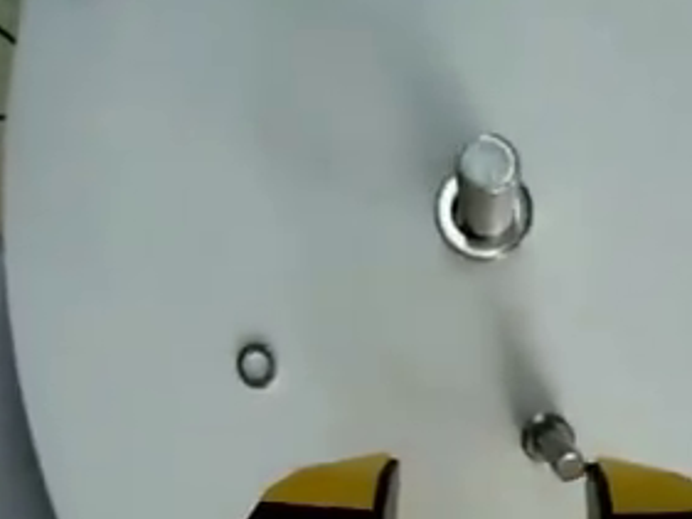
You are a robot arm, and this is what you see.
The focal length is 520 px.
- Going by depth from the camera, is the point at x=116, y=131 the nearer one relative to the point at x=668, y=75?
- no
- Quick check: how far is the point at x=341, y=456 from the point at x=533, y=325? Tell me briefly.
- Approximately 0.094 meters.
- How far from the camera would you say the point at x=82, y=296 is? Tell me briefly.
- Roughly 0.252 meters from the viewpoint.
